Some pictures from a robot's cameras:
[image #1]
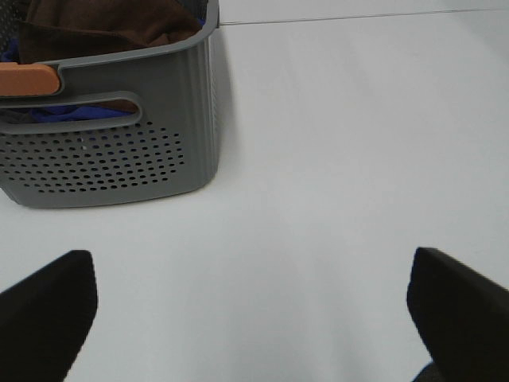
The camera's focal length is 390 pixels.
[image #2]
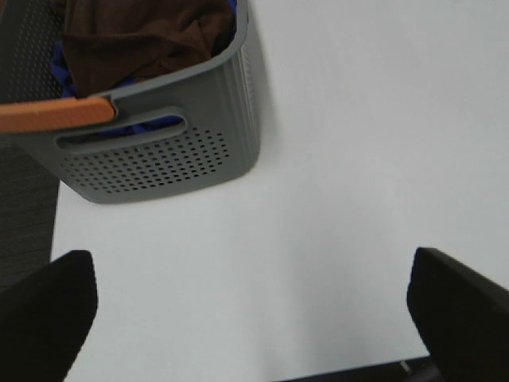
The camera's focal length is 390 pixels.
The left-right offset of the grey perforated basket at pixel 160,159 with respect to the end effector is 0.090 m left.
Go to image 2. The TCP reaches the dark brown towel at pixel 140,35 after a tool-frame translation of 0.120 m left, 0.060 m up and 0.368 m forward.
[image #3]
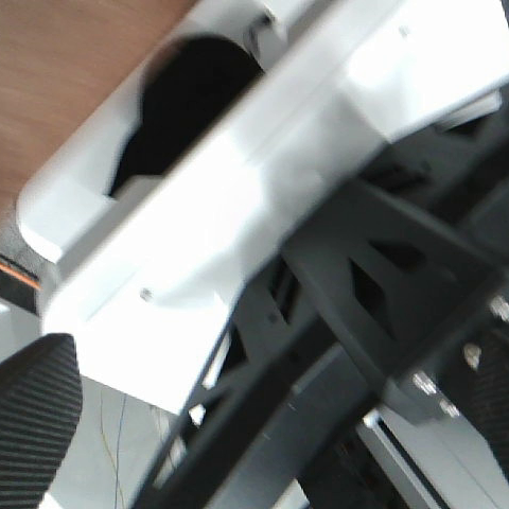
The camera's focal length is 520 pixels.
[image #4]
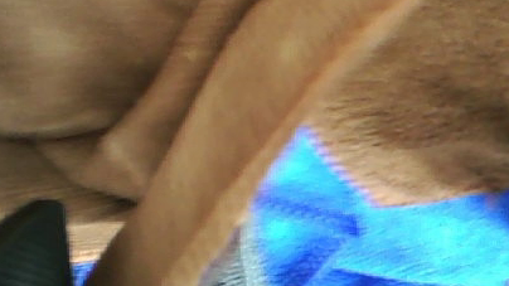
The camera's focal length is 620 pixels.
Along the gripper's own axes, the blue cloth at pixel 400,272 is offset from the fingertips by 0.026 m right, 0.026 m down and 0.024 m forward.
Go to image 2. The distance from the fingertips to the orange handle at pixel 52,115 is 0.263 m.
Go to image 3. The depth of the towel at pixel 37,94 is 0.146 m.
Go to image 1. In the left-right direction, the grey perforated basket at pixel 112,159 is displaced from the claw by 0.129 m left.
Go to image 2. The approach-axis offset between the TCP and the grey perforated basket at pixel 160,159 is 0.279 m.
